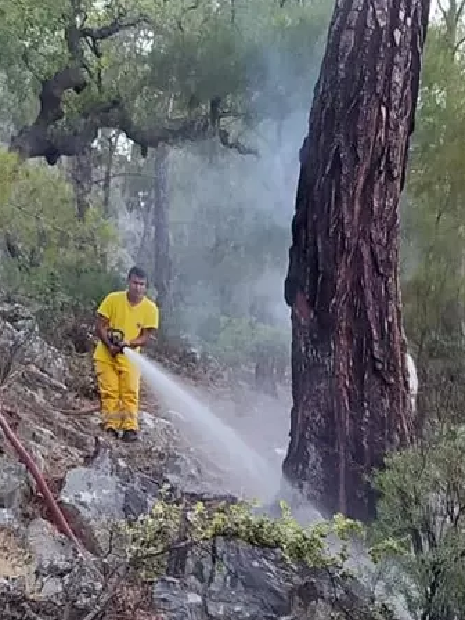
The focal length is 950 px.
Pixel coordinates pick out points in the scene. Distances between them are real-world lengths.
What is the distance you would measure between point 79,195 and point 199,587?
486 inches

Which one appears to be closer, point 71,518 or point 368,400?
point 71,518

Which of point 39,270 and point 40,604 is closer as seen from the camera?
point 40,604

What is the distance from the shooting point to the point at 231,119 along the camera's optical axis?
1298 centimetres

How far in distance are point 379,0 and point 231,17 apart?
636 cm

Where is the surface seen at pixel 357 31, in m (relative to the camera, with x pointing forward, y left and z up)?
(6.07, -0.81, 1.79)

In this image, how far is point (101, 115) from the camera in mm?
12371

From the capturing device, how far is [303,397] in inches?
244

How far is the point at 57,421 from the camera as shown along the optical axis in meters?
6.66

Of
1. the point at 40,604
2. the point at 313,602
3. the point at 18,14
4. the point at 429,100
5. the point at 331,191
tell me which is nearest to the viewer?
the point at 40,604

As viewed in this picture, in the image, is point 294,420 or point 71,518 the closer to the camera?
point 71,518

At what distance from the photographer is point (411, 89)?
20.1 feet

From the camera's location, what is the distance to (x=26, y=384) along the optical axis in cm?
739

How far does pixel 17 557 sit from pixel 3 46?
33.5ft

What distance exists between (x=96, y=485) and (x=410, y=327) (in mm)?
5531

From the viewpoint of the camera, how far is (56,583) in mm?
3446

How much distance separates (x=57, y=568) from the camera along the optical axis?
355cm

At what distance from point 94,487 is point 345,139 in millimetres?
2669

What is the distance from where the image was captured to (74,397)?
25.2ft

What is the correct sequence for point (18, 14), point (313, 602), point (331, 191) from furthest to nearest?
1. point (18, 14)
2. point (331, 191)
3. point (313, 602)

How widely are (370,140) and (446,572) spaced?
2988 mm

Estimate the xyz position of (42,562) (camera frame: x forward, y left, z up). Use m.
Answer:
(4.05, 0.81, -1.07)

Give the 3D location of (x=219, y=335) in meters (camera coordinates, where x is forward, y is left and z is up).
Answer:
(14.71, 0.20, -0.40)
